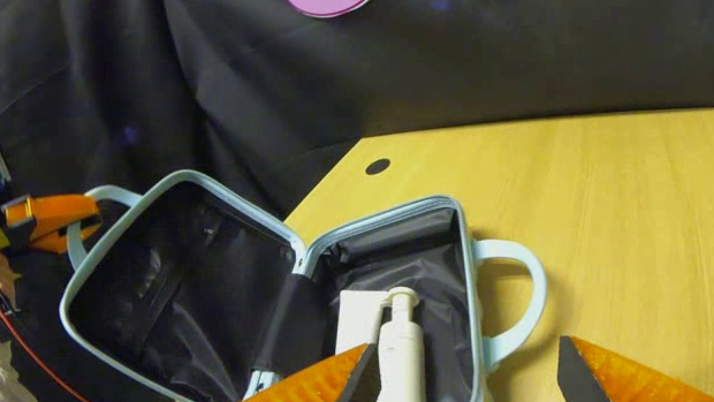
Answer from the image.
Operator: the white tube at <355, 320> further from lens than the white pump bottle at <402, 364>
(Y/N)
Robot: Y
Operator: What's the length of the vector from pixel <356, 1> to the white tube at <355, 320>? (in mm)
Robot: The distance separating pixel <356, 1> and the white tube at <355, 320> is roughly 641 millimetres.
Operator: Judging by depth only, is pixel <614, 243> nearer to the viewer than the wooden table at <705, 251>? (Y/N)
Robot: N
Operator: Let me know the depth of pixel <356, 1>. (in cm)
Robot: Looking through the camera, pixel <356, 1> is about 64 centimetres away.
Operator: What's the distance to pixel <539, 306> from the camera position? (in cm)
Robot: In camera coordinates, pixel <539, 306> has a depth of 28 centimetres.
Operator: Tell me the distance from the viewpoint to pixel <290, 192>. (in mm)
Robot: The distance between the lens and pixel <290, 192> is 1172 millimetres.
